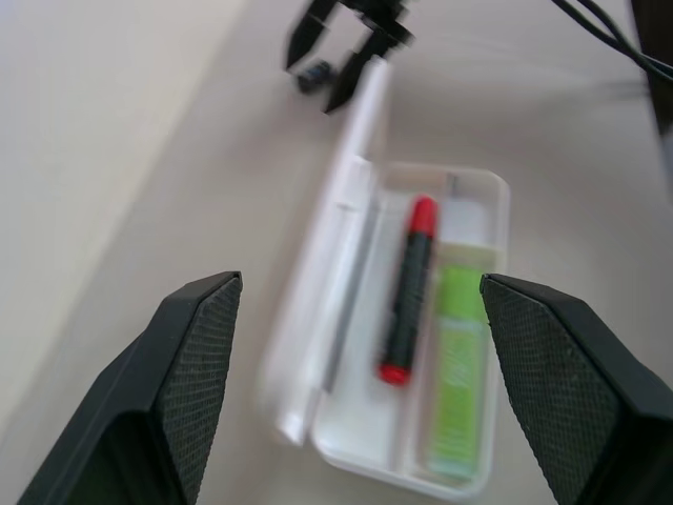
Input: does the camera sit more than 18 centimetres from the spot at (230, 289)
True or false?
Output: False
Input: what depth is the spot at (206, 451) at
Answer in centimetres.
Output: 7.4 centimetres
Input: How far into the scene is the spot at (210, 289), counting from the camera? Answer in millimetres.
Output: 83 millimetres
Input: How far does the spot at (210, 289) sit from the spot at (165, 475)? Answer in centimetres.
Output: 3.4 centimetres
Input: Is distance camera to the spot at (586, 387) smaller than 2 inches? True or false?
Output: False
